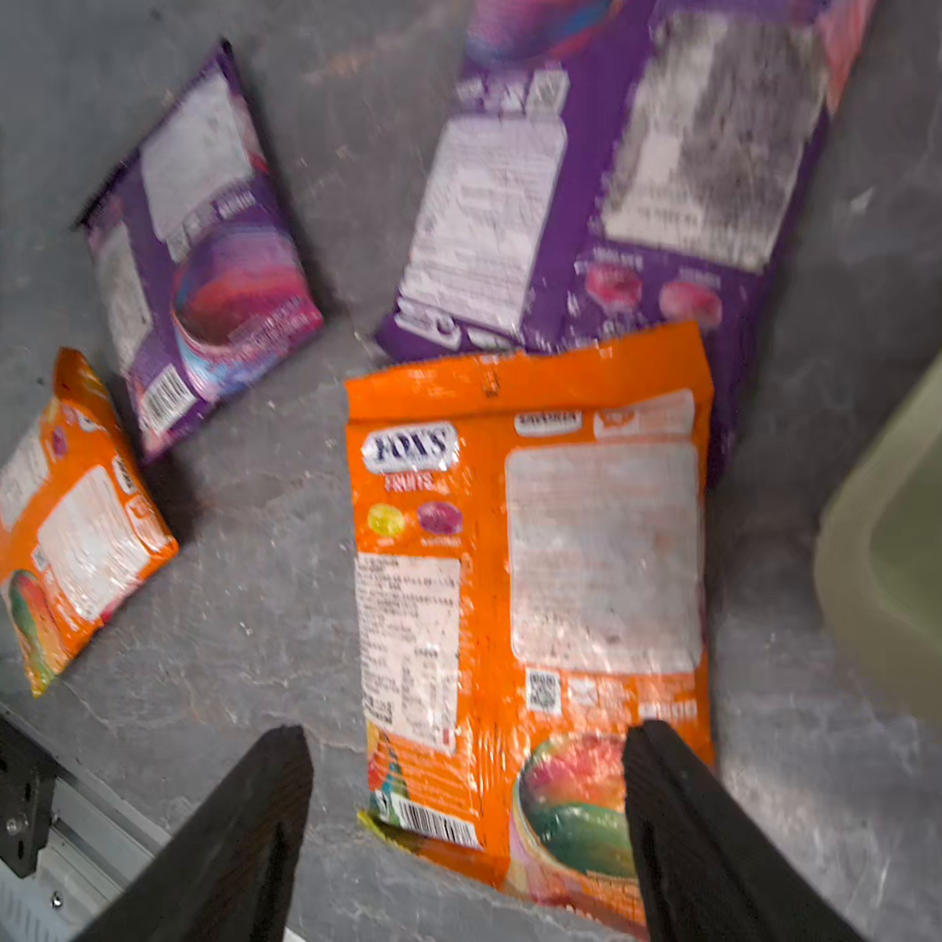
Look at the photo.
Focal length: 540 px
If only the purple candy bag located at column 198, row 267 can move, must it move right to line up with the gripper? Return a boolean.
True
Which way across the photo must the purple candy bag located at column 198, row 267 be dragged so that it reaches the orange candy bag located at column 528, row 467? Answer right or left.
Right
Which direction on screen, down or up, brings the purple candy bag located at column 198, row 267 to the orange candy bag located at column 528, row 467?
Down
